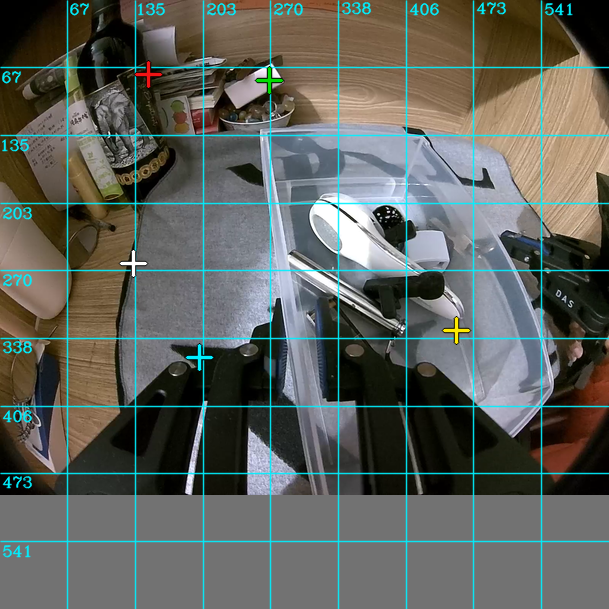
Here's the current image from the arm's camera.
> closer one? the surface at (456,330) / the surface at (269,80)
The surface at (456,330).
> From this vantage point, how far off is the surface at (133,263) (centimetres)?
~18 cm.
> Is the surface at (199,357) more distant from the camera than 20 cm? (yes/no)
No.
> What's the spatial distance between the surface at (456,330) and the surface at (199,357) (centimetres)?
~21 cm.
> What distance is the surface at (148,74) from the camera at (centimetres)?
~13 cm.
